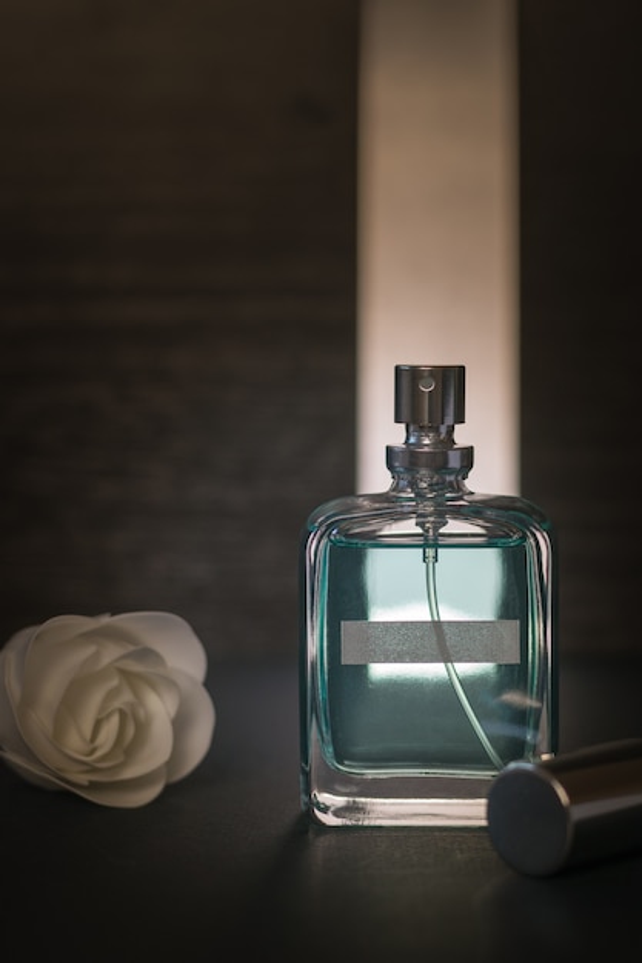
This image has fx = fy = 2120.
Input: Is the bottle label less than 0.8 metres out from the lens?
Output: Yes
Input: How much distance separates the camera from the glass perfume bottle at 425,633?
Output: 0.457 metres
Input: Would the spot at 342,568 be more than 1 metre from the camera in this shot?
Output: No
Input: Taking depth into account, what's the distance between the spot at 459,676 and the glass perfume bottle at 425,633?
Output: 0.012 metres
